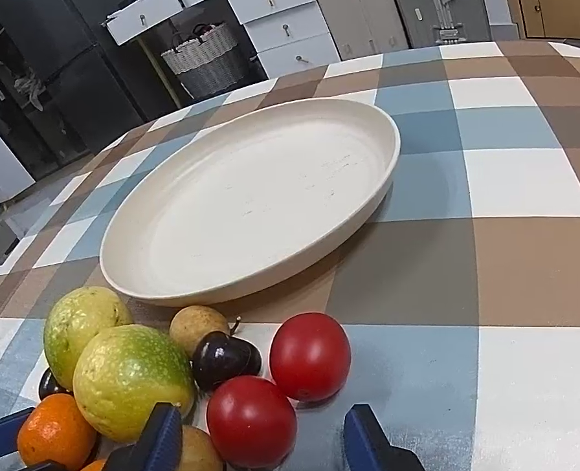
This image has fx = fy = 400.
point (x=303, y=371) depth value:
5 inches
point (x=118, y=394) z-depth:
5 inches
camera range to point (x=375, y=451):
3 inches
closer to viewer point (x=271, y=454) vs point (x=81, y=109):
point (x=271, y=454)
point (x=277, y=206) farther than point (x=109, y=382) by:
5 inches
